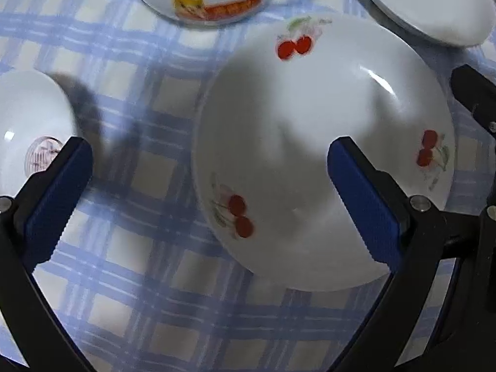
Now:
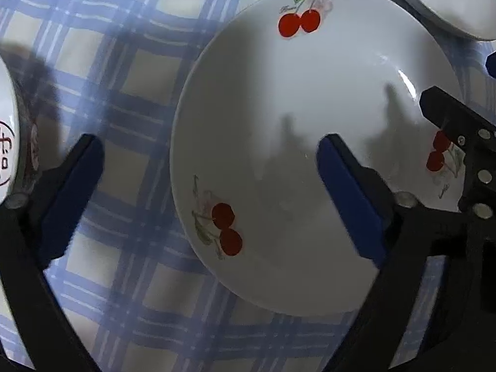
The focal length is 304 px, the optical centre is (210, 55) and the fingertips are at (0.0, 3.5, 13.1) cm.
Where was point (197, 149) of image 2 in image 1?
[214, 150]
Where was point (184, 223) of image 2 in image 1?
[206, 214]
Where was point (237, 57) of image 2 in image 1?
[244, 78]
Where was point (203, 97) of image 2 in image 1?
[216, 110]
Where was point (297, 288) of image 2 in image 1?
[303, 268]
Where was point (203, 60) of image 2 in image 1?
[216, 82]
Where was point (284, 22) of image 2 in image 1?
[281, 48]
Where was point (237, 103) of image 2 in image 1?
[246, 114]
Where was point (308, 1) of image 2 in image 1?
[301, 29]
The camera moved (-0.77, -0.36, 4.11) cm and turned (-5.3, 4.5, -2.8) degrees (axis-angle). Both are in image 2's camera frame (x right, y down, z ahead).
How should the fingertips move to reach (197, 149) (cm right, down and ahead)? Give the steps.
Same point in image 1: (214, 150)
Lens distortion: small
Without the rotation = (214, 150) rotated by (5.3, -4.5, 2.8) degrees = (186, 120)
Shift in y = 120 − 149 = -29 px
Pixels from centre = 120 − 55 = 65 px
Depth = (focal length × move down − pixels from centre × move ahead) / shift = (304 × (-0.36) − 65 × 4.11) / (-29) = (-109.44 − 267.15) / (-29) = -376.59 / (-29) = 13.0 cm
Right of the camera = (x − centre x) × depth / focal length = (197 − 210) × 13.0 / 304 = -0.6 cm
Down from the camera = (y − centre y) × depth / focal length = (149 − 55) × 13.0 / 304 = 4.0 cm
From the fingertips = (right, down, depth) − fingertips = (-0.6, 4.0, 13.0) − (0.0, 3.5, 13.1) = (-0.6, 0.5, -0.1) cm
Would closing now pinch that exact spot? yes
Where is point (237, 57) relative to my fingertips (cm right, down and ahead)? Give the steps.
Same point in image 1: (244, 78)
Lens distortion: small
Without the rotation = (244, 78) rotated by (5.3, -4.5, 2.8) degrees = (219, 51)
Shift in x = 219 − 237 = -18 px
Pixels from centre = 219 − 210 = 9 px
Depth = (focal length × move right − pixels from centre × move ahead) / shift = (304 × (-0.77) − 9 × 4.11) / (-18) = (-234.08 − 36.99) / (-18) = -271.07 / (-18) = 15.1 cm
Right of the camera = (x − centre x) × depth / focal length = (237 − 210) × 15.1 / 304 = 1.3 cm
Down from the camera = (y − centre y) × depth / focal length = (57 − 55) × 15.1 / 304 = 0.1 cm
From the fingertips = (right, down, depth) − fingertips = (1.3, 0.1, 15.1) − (0.0, 3.5, 13.1) = (1.3, -3.4, 2.0) cm
Would closing now pinch that exact spot? no
